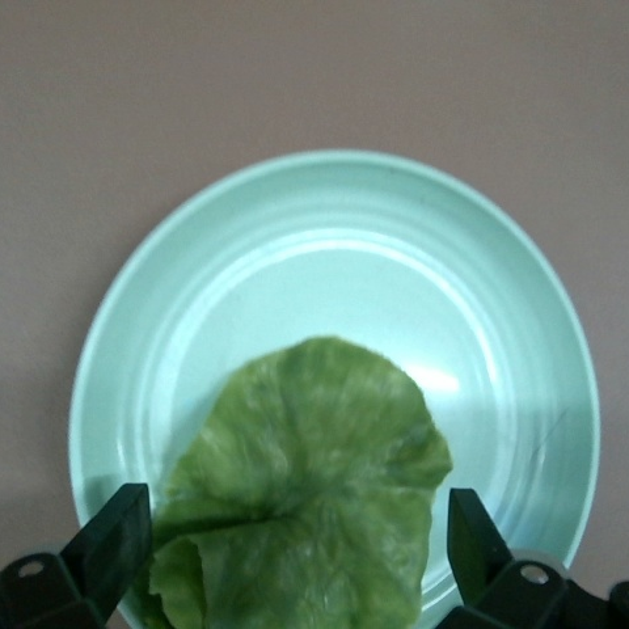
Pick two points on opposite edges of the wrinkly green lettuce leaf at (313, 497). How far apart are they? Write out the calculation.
True size ≈ 10.0 cm
Endpoints: (173, 467), (430, 523)
Size in the image = √((430 − 173)² + (523 − 467)²) = 263 px
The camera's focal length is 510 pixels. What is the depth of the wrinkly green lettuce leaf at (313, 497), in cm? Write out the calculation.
Depth = focal length × true size ÷ size in the image = 510 × 10.0 ÷ 263 = 19.4 cm
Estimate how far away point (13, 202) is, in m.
0.179
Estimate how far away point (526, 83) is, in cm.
25.7
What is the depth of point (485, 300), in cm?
21.8
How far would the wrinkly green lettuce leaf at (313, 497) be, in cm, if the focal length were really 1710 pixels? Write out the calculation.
Depth = focal length × true size ÷ size in the image = 1710 × 10.0 ÷ 263 = 65.0 cm
